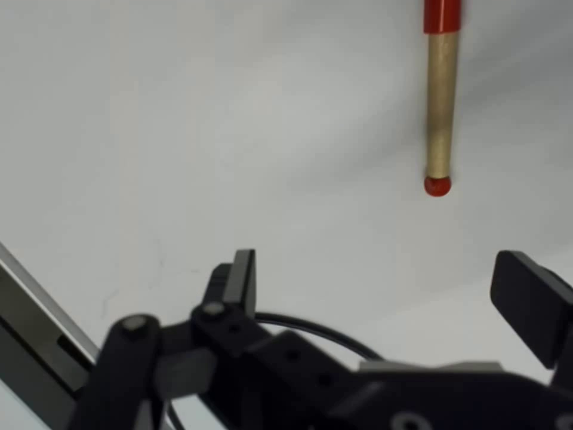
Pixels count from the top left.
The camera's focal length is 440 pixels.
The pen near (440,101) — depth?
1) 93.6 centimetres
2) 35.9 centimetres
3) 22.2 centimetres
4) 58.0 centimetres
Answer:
3)
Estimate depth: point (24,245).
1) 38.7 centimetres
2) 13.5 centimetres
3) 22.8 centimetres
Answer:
1)
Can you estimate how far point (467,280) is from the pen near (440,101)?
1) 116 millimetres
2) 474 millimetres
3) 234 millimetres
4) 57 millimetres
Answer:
1)
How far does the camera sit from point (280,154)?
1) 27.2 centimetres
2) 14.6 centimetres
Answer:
1)
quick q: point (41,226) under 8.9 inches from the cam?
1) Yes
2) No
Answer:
2)
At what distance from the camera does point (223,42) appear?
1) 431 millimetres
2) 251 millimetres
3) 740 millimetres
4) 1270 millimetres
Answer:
2)
